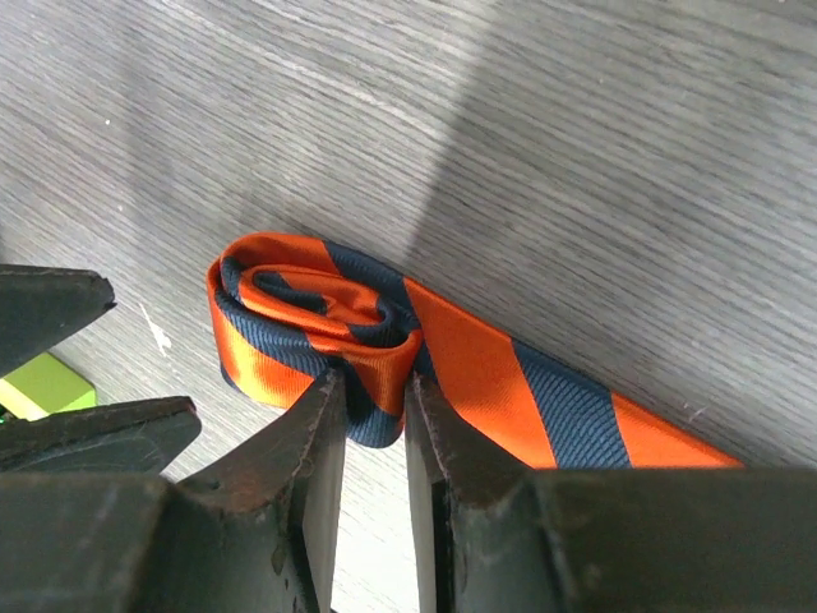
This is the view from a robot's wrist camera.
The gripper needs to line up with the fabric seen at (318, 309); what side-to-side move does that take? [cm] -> left: 1.4 cm
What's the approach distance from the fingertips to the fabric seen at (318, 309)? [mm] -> 8 mm
